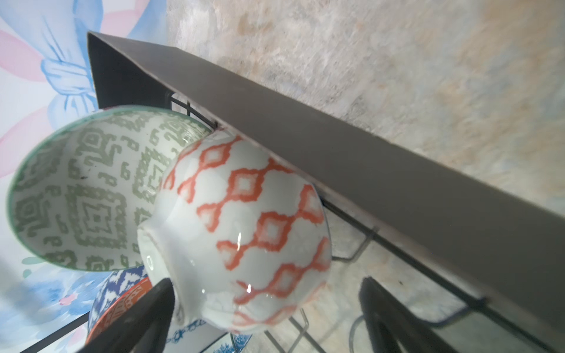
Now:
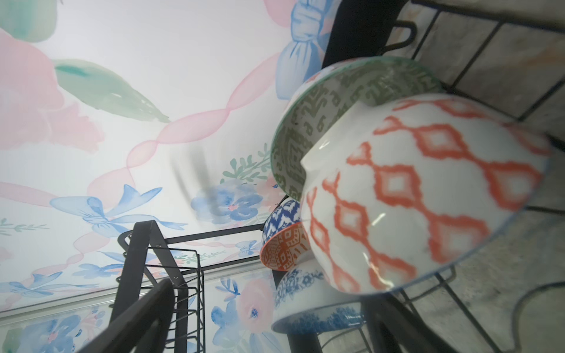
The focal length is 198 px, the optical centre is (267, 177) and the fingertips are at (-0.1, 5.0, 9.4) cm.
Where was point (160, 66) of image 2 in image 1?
out of view
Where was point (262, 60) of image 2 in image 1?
[21, 117]
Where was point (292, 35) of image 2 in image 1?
[55, 89]
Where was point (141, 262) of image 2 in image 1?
out of view
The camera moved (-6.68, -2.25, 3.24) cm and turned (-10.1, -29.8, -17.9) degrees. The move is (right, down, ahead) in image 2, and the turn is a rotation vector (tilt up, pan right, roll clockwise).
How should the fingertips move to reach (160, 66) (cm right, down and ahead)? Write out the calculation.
In image 1: out of view, so can't triangulate
Depth by eye ~ 17.7 cm
Right of the camera ~ -9.5 cm
Down from the camera ~ -9.3 cm
Offset = (right, down, depth) - fingertips = (-9.5, -9.3, 17.7) - (-0.1, 5.0, 9.4) = (-9.4, -14.3, 8.3) cm
Would closing now pinch that exact spot? no
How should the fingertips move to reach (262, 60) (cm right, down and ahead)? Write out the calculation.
In image 1: (21, 117)
Lens distortion: small
Without the rotation = (21, 117) rotated by (10.1, 29.8, 17.9) degrees = (204, 62)
Disparity in x = 204 - 262 = -58 px
Pixels from centre = 204 - 267 = -63 px
Depth = (focal length * move right - pixels from centre * move ahead) / disparity = (198 * (-6.68) - (-63) * 3.24) / (-58) = (-1322.64 - (-204.12)) / (-58) = -1118.52 / (-58) = 19.3 cm
Right of the camera ~ -0.5 cm
Down from the camera ~ -10.7 cm
Offset = (right, down, depth) - fingertips = (-0.5, -10.7, 19.3) - (-0.1, 5.0, 9.4) = (-0.4, -15.7, 9.9) cm
Would closing now pinch that exact spot? no
